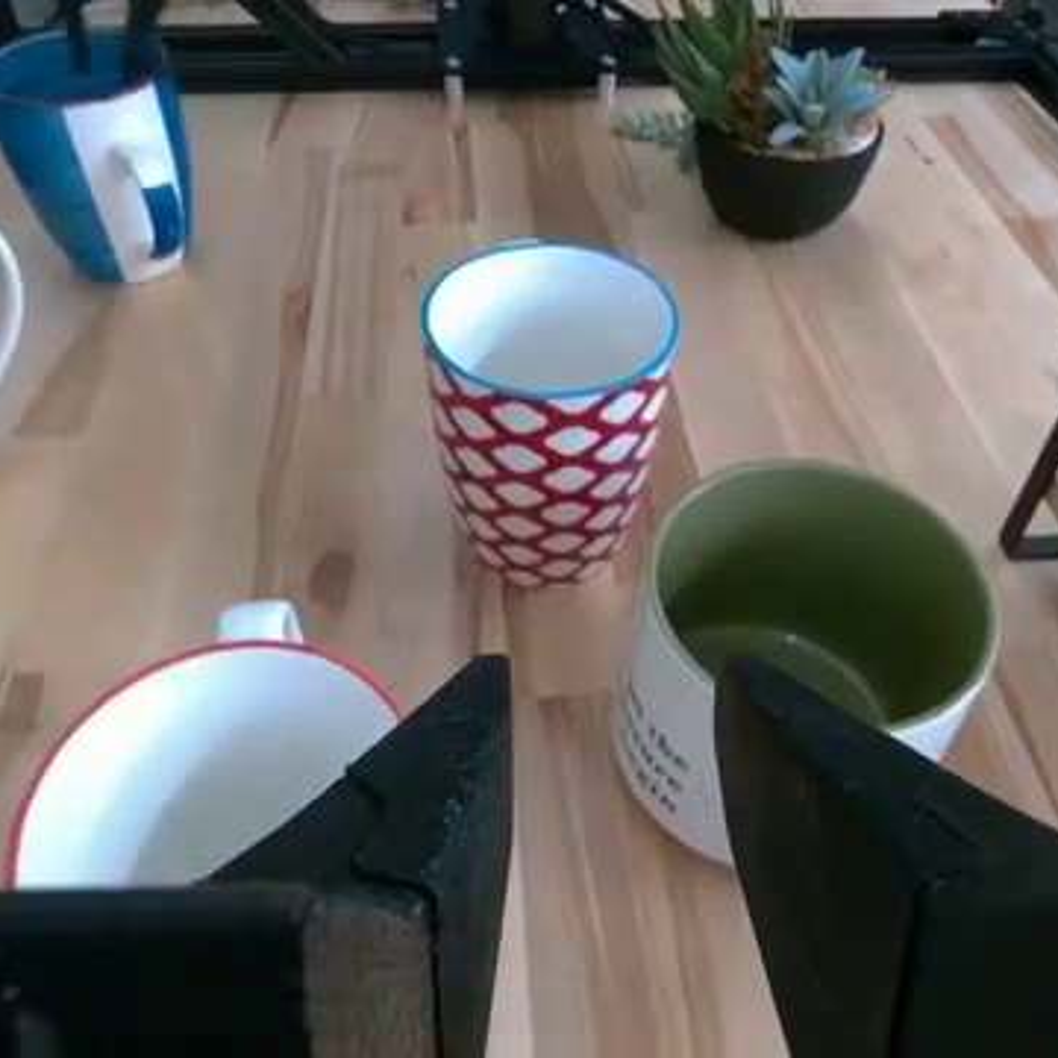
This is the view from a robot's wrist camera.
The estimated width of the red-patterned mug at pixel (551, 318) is seventy-three millimetres.
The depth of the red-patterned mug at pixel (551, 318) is three hundred forty-seven millimetres.
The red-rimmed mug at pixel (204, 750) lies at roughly two hundred thirty-four millimetres from the camera.
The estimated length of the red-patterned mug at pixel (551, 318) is one hundred twenty-two millimetres.
